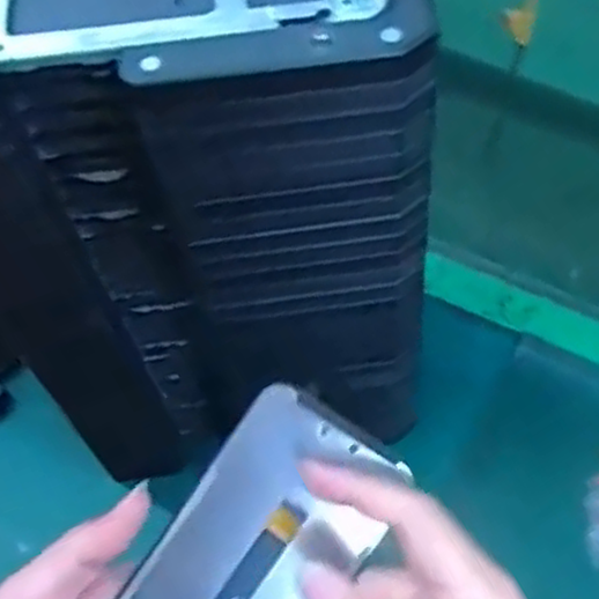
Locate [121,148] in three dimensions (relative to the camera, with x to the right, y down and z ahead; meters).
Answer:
(-0.064, -0.055, 0.323)

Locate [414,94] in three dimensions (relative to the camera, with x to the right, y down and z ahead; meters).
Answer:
(0.040, -0.070, 0.294)

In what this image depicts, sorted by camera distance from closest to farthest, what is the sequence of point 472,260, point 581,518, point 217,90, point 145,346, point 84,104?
point 217,90 → point 84,104 → point 145,346 → point 581,518 → point 472,260

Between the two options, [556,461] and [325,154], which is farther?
[556,461]

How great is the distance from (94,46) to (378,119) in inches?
3.80

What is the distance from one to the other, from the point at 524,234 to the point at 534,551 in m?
0.229

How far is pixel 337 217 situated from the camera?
13.40 inches

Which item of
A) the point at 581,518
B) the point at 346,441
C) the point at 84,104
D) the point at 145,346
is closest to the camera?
the point at 84,104

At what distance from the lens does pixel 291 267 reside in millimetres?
363

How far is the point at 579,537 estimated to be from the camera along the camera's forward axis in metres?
0.486

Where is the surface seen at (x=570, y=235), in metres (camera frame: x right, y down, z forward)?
(0.199, -0.047, 0.612)

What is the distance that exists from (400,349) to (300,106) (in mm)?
181

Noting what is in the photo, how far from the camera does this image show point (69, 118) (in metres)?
0.313

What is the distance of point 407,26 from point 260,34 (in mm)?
49

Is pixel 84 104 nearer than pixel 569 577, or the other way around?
pixel 84 104

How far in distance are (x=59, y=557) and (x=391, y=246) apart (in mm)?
177

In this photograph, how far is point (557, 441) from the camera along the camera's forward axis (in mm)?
512

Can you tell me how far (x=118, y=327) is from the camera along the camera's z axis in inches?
16.80

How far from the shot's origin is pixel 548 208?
2.022 feet

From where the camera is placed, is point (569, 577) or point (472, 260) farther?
point (472, 260)

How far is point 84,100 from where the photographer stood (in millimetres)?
306

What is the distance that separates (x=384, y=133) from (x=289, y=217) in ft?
0.178

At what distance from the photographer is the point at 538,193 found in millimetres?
617
